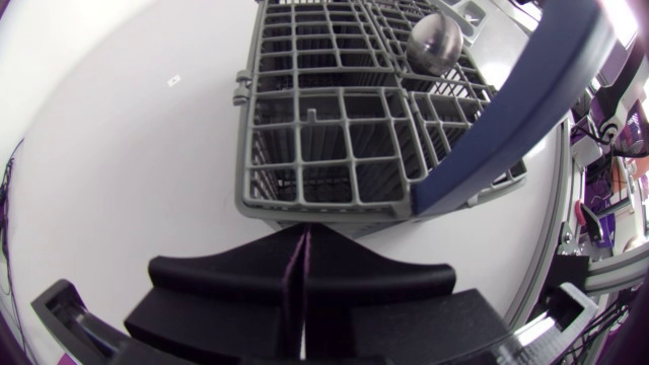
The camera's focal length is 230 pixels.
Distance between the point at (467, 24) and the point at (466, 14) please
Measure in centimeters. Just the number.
14.9

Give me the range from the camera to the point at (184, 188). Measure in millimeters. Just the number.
198

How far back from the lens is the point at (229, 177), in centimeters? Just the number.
20.5

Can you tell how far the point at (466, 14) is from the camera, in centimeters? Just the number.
38.4

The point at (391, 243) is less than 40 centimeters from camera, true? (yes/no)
Yes

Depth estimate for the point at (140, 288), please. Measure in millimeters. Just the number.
154

